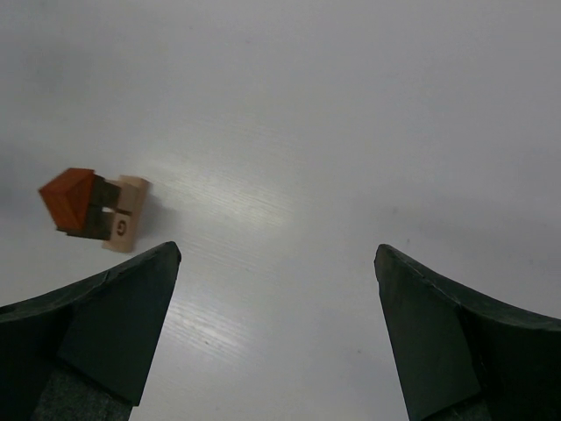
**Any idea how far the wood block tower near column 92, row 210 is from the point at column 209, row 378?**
214 mm

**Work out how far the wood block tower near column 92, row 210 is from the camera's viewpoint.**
338 mm

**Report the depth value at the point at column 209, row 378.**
369 mm

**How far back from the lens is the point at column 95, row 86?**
456 mm

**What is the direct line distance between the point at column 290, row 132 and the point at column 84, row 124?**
275 mm

